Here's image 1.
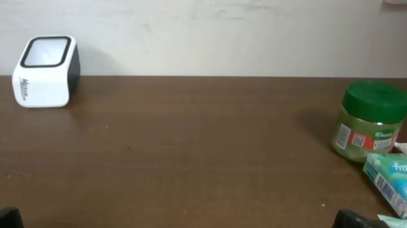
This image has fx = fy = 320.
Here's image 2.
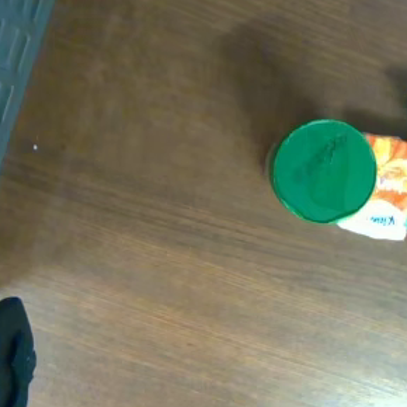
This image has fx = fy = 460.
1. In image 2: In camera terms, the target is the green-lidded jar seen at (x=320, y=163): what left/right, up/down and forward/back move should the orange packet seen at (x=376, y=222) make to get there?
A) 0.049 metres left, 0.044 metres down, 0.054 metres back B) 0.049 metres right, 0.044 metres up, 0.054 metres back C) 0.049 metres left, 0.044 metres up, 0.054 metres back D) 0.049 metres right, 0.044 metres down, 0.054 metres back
C
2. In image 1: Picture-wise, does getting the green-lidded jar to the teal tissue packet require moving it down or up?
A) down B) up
A
